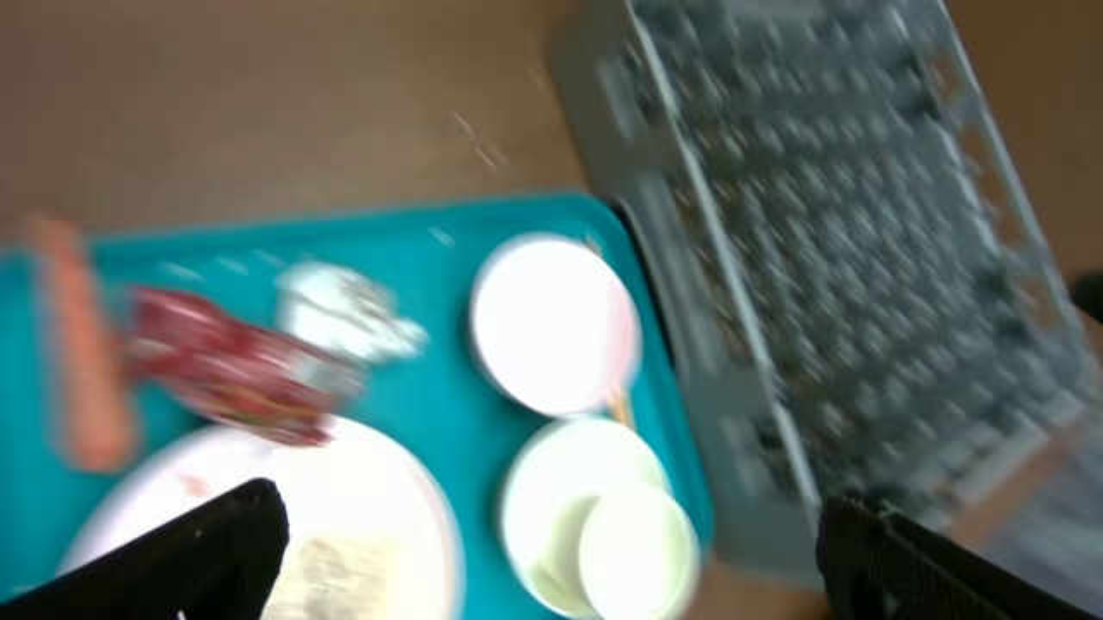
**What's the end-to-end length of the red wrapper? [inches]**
Roughly 4.3 inches

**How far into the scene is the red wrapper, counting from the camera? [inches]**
Roughly 12.1 inches

